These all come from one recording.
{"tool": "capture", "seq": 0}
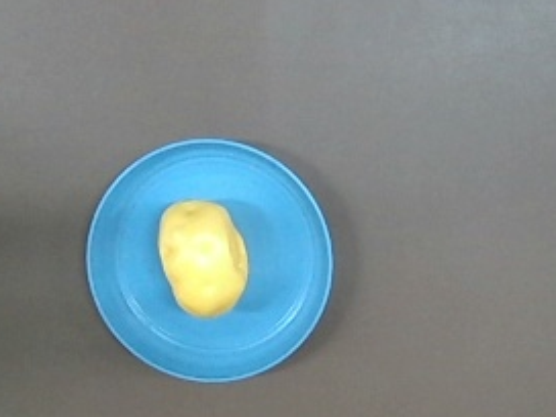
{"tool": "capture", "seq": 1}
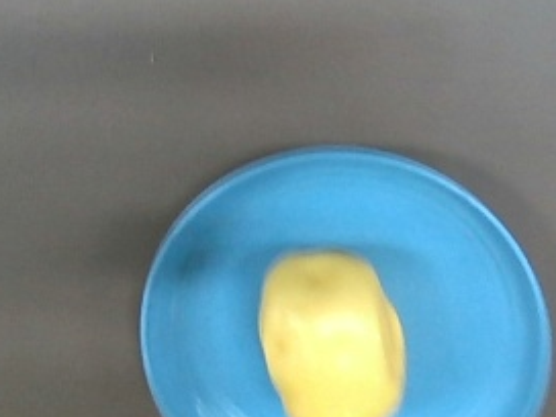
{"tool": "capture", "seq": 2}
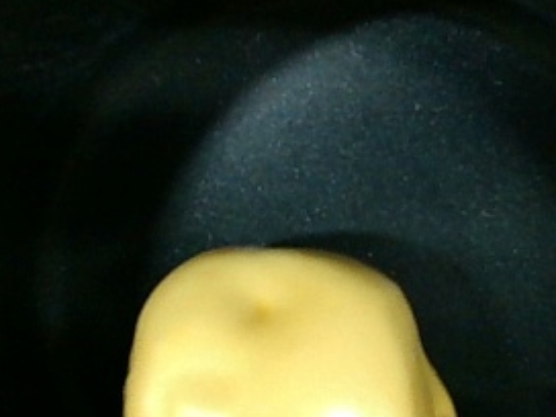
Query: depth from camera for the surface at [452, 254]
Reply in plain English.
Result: The camera is separated from the surface at [452, 254] by 0.17 m.
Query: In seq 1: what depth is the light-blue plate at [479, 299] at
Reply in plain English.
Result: The z-distance from the camera to the light-blue plate at [479, 299] is 0.37 m.
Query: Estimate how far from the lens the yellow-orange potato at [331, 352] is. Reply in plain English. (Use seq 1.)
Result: The yellow-orange potato at [331, 352] appears at a camera distance of 0.34 m.
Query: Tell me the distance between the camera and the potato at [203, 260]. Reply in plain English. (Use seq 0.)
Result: The camera's distance to the potato at [203, 260] comes out to 0.61 m.
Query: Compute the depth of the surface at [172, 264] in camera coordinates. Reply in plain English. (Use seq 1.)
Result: Seen from the camera, the surface at [172, 264] lies at a depth of 0.39 m.
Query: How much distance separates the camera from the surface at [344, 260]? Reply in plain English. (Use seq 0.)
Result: The distance between the lens and the surface at [344, 260] is 0.65 m.
